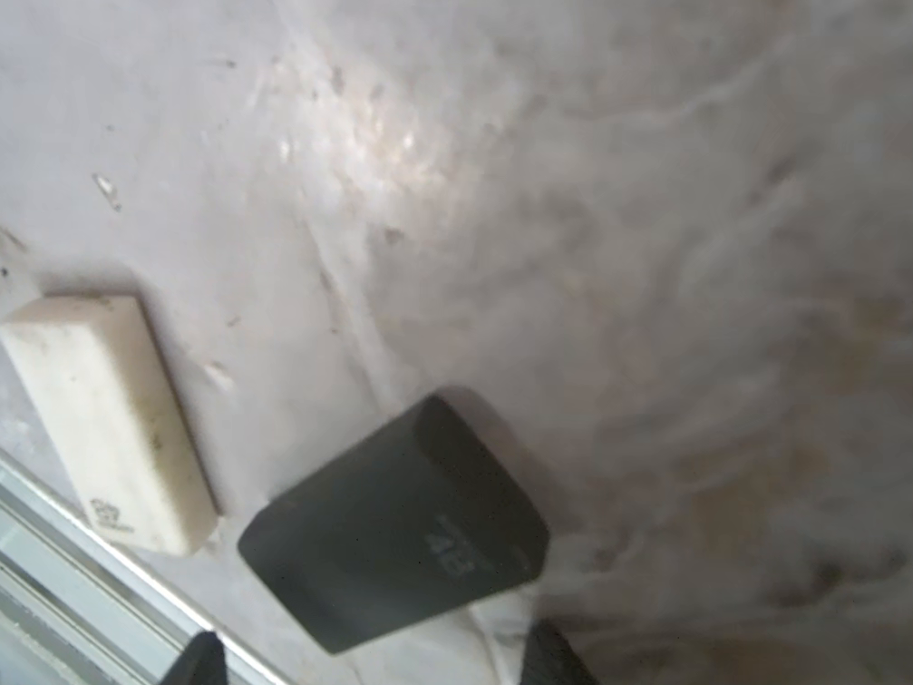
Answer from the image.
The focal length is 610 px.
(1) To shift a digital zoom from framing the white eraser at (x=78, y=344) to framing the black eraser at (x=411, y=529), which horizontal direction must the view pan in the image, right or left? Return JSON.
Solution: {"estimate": "right"}
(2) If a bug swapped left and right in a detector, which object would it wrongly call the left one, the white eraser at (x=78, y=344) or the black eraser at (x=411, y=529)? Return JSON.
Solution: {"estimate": "the black eraser"}
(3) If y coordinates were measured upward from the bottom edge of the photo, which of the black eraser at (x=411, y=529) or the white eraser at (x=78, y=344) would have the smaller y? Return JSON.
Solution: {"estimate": "the black eraser"}
